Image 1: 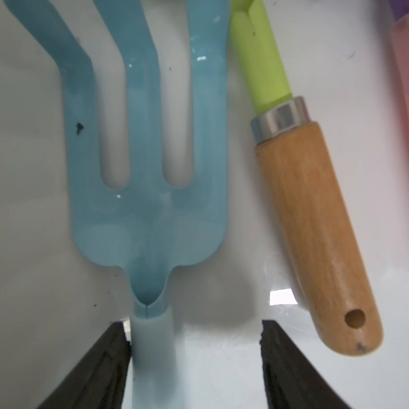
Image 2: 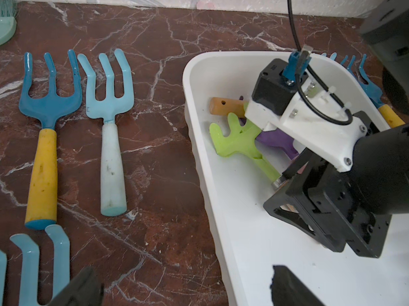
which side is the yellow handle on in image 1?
right
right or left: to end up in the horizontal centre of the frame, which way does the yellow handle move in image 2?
right
